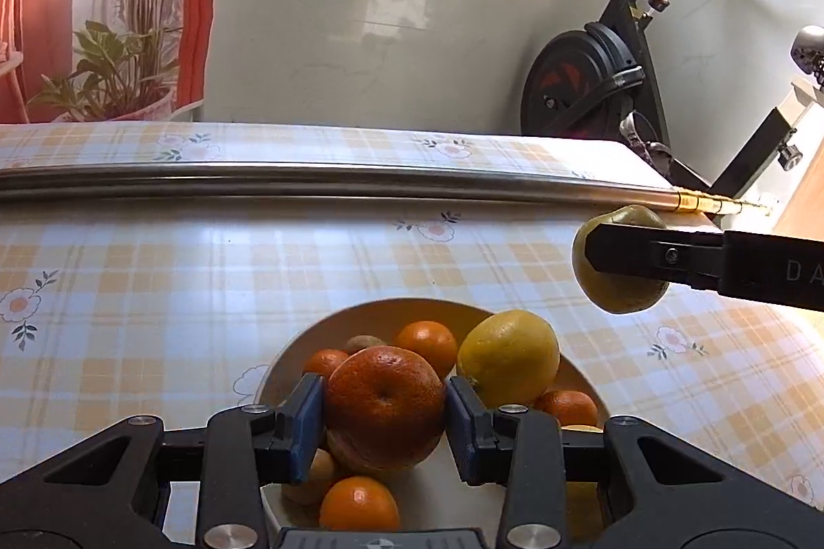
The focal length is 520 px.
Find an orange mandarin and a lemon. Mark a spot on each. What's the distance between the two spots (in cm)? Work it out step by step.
Orange mandarin: at (383, 408), depth ~ 12.5 cm
Lemon: at (507, 357), depth ~ 25.3 cm
Difference in the image plane ~ 6.4 cm
Depth difference = 25.3 - 12.5 = 12.8 cm
Straight-line distance = sqrt(difference in the image plane**2 + depth difference**2) = sqrt(6.4**2 + 12.8**2) = 14.3 cm
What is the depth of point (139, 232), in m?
0.34
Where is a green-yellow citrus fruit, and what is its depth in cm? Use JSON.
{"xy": [619, 291], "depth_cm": 19.0}
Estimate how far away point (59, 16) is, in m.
0.73
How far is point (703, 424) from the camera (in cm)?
30.1
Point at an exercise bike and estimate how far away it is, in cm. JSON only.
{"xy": [619, 89], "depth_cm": 112.6}
